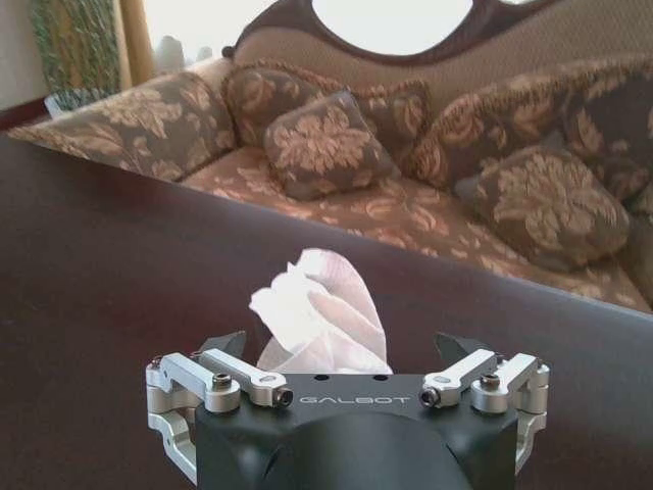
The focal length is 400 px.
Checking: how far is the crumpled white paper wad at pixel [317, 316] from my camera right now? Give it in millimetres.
251 millimetres

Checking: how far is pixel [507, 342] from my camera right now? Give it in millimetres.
291 millimetres

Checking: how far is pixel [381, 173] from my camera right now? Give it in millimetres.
1174 millimetres

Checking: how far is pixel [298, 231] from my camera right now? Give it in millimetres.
374 millimetres

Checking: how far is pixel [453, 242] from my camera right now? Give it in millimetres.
1033 millimetres

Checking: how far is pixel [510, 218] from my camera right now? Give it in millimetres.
1037 millimetres

